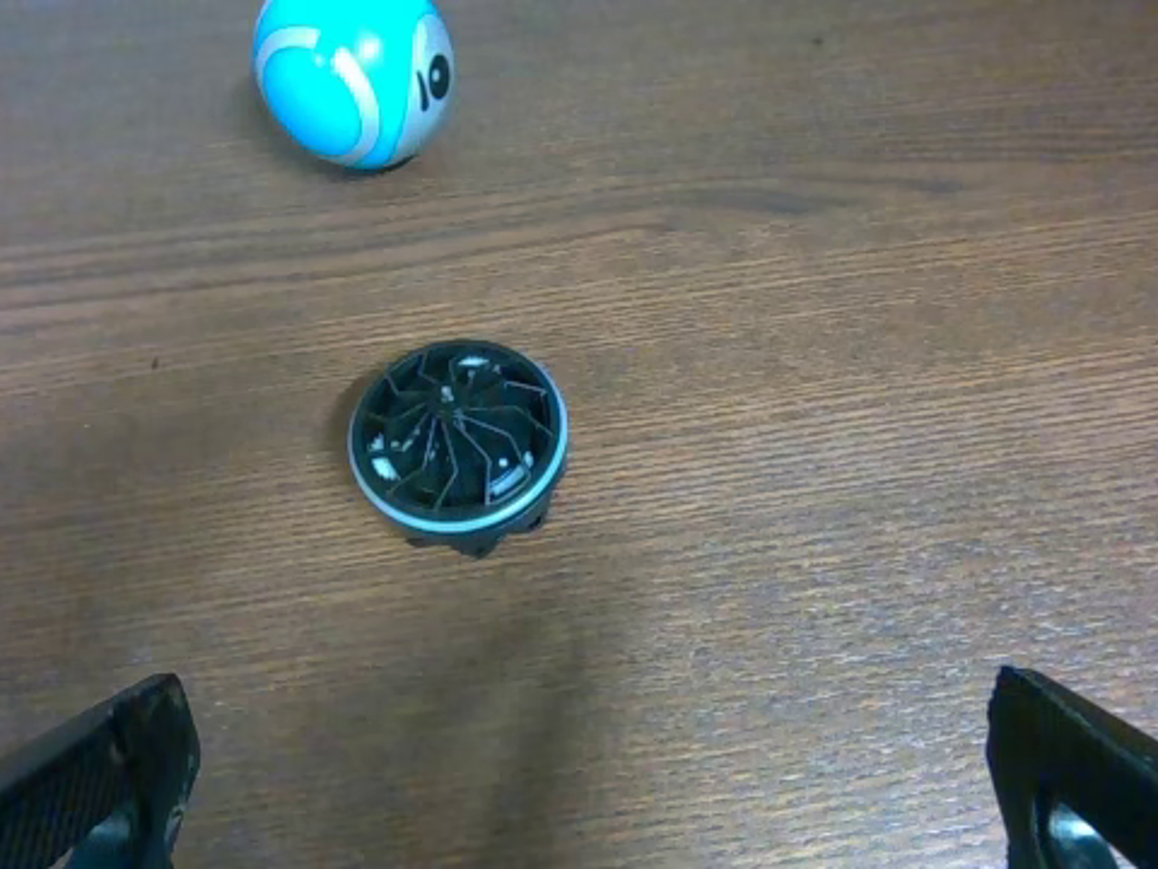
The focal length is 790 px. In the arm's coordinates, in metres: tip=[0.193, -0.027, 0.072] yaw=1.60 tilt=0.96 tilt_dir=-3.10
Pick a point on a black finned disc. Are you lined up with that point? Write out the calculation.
Black finned disc: at (461, 413)
Going straight down, the gripper lands at: (577, 794)
Error right in the image ≈ -0.028 m
Error up in the image ≈ 0.081 m
Image right, in the arm's axes = (cos(yaw), sin(yaw)) = (cos(1.60), sin(1.60)) = (-0.029, 1.000)
Image up, in the arm's axes = (-sin(yaw), cos(yaw)) = (-1.000, -0.029)
Move = error right × image right + error up × image up = -0.028 × (-0.029, 1.000) + 0.081 × (-1.000, -0.029) = (-0.080, -0.030) m
New position = tip + move = (0.193, -0.027) + (-0.080, -0.030) = (0.113, -0.057) m
Length of the move = √((-0.080)² + (-0.030)²) = 0.085 m
Lined up (within 0.02 m)? 0.085 ≥ 0.02, so no
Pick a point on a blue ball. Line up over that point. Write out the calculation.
Blue ball: at (353, 56)
Going straight down, the gripper lands at: (577, 794)
Error right in the image ≈ -0.063 m
Error up in the image ≈ 0.183 m
Image right, in the arm's axes = (cos(yaw), sin(yaw)) = (cos(1.60), sin(1.60)) = (-0.029, 1.000)
Image up, in the arm's axes = (-sin(yaw), cos(yaw)) = (-1.000, -0.029)
Move = error right × image right + error up × image up = -0.063 × (-0.029, 1.000) + 0.183 × (-1.000, -0.029) = (-0.181, -0.068) m
New position = tip + move = (0.193, -0.027) + (-0.181, -0.068) = (0.012, -0.095) m
Length of the move = √((-0.181)² + (-0.068)²) = 0.193 m
Lined up before the move (within 0.02 m)? 0.193 ≥ 0.02, so no
